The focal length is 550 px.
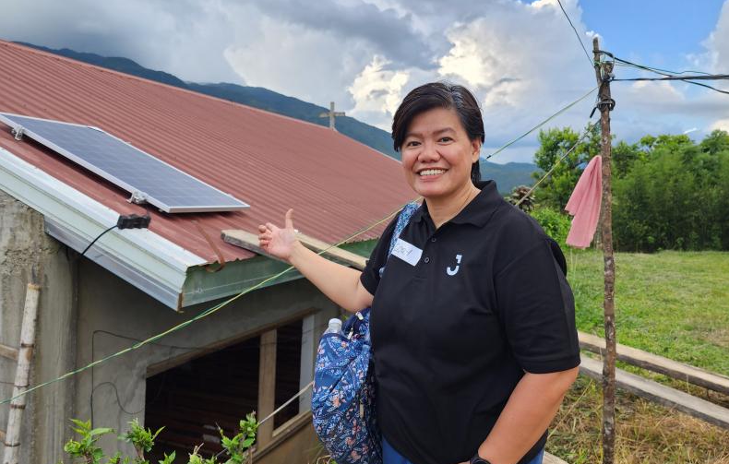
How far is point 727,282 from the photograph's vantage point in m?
13.6

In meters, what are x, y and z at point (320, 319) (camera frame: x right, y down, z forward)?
(-0.51, 1.01, 6.25)

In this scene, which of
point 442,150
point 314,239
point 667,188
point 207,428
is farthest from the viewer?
point 667,188

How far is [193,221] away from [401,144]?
2039 millimetres

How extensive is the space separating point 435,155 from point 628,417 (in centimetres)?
460

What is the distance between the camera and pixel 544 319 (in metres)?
1.47

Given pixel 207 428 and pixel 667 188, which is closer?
pixel 207 428

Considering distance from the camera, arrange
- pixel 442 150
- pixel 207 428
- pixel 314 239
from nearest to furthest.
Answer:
1. pixel 442 150
2. pixel 314 239
3. pixel 207 428

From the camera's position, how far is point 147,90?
8106mm

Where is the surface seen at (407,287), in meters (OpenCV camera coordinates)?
(0.14, 0.18, 1.74)

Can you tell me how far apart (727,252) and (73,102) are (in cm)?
2483

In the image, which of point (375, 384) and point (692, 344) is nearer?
point (375, 384)

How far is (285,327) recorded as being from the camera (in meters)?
8.72

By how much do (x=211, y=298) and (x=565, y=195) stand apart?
35.7 metres

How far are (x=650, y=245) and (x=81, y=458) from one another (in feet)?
96.8

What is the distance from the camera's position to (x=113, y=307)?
3415 millimetres

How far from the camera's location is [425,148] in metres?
1.79

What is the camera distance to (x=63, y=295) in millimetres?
3051

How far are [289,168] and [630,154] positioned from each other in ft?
121

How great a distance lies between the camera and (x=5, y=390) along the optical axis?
3012 mm

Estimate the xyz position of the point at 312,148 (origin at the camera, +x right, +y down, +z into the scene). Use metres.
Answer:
(-1.02, -1.64, 10.61)

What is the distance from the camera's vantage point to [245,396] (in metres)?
7.61
